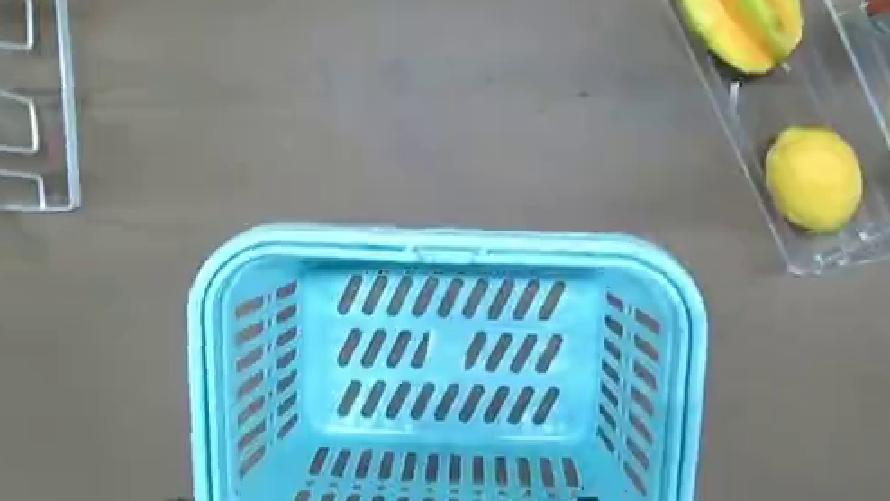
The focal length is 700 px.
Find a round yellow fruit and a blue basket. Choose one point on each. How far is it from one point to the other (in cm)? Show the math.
Round yellow fruit: pixel (815, 179), depth ≈ 51.9 cm
Blue basket: pixel (445, 245), depth ≈ 42.4 cm
Difference in the image plane ≈ 28.5 cm
Depth difference = 51.9 − 42.4 = 9.5 cm
Straight-line distance = √(difference in the image plane² + depth difference²) = √(28.5² + 9.5²) = 30.0 cm
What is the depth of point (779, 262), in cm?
58.7
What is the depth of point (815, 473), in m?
0.61
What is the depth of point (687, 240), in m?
0.59
